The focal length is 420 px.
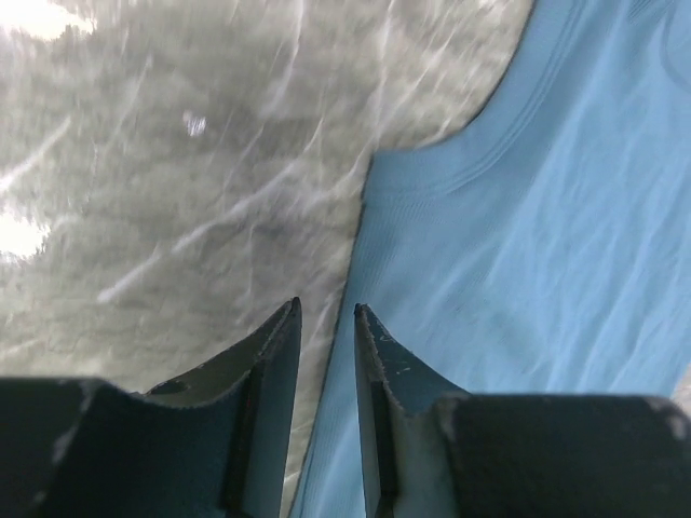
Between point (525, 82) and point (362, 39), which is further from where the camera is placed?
point (525, 82)

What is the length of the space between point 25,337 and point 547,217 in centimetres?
22.9

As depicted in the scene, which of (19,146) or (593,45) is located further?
(593,45)

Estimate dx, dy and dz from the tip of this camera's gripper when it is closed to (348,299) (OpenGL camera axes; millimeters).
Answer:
(8, 1, -34)

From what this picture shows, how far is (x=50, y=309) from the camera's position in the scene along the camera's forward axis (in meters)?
0.135

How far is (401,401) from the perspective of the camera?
2.57 inches

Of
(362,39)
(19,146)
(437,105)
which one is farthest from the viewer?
(437,105)

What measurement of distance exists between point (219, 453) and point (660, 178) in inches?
11.24

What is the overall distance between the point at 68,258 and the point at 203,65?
2.89 inches

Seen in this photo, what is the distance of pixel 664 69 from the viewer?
0.213 meters

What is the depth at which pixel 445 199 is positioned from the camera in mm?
186

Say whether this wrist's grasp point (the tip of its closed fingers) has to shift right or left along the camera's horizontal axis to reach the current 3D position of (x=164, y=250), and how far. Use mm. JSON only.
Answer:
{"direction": "left", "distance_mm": 55}

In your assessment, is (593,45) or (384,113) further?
(593,45)

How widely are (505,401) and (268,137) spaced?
129 millimetres

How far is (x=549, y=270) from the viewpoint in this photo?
235 millimetres

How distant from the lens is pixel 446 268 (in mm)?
201

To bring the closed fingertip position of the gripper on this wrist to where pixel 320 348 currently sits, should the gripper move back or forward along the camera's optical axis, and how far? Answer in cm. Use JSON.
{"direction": "forward", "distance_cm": 3.8}

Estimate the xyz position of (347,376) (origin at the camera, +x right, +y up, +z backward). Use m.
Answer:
(0.002, -0.054, -0.200)

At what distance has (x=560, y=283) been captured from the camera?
9.63 inches

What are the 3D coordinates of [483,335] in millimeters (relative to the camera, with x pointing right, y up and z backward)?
(77, -40, -232)

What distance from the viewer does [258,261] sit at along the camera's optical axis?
0.523 feet

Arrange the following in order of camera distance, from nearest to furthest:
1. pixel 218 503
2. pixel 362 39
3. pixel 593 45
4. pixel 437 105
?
pixel 218 503 < pixel 362 39 < pixel 437 105 < pixel 593 45

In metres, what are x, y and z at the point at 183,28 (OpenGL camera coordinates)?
(-0.047, 0.068, -0.122)

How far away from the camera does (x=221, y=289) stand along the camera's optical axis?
0.516 feet

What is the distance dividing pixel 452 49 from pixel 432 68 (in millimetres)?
11

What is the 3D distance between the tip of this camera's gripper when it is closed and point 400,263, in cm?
5.3
